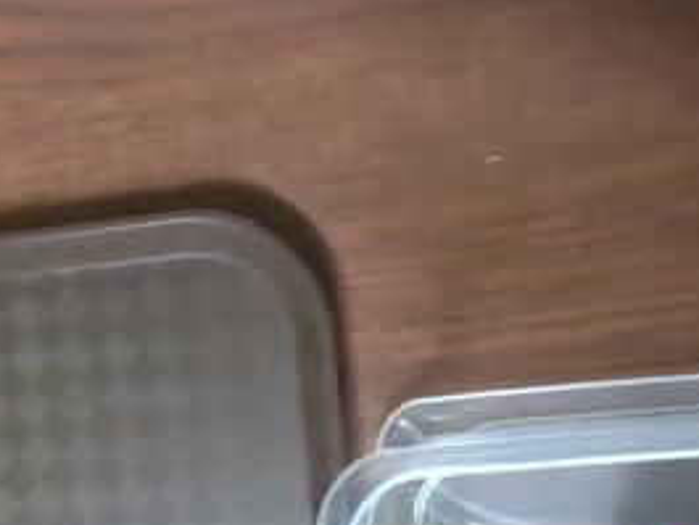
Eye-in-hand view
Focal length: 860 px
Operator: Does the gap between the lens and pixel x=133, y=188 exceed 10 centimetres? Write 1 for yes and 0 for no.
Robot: 1
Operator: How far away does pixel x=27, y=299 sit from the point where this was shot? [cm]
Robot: Approximately 30.8 centimetres.
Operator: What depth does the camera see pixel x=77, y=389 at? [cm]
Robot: Approximately 30.3 centimetres.
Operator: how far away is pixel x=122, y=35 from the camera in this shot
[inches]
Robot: Approximately 12.3 inches.
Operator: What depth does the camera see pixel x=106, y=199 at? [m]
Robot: Approximately 0.309 metres.
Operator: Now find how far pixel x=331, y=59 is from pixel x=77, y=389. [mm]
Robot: Approximately 148 millimetres.
